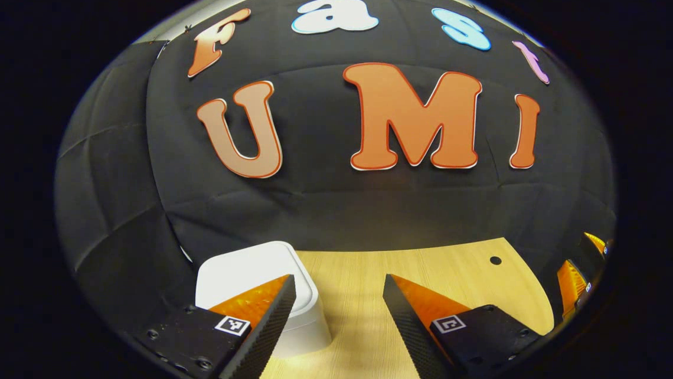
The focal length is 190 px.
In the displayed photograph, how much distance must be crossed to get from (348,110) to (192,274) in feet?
3.073

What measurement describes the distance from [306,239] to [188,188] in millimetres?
524

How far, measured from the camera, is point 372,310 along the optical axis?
1.547ft

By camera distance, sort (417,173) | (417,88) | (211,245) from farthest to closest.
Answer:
(211,245) → (417,173) → (417,88)

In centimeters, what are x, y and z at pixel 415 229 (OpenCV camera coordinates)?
(27.8, 15.7, 60.5)

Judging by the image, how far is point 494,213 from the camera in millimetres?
543

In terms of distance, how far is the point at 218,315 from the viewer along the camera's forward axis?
6.2 cm

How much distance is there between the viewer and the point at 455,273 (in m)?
0.533

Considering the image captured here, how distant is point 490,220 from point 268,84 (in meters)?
0.926

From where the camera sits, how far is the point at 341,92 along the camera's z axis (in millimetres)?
420

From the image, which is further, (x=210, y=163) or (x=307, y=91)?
(x=210, y=163)

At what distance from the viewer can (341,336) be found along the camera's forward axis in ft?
1.271

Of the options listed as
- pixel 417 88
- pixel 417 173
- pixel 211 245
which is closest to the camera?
pixel 417 88

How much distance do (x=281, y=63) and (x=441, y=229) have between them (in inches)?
31.52

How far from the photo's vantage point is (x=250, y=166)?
53.1cm

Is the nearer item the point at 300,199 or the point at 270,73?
the point at 270,73

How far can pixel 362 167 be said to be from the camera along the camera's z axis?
51.0cm

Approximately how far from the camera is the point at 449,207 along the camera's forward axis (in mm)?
548

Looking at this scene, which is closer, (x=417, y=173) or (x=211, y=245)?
(x=417, y=173)

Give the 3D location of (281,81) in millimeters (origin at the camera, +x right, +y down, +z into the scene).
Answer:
(-145, -330, 416)

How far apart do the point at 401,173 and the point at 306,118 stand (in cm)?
30.6

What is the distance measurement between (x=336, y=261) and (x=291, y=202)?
1.073ft

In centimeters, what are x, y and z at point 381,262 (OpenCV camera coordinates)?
(17.6, 31.7, 66.4)
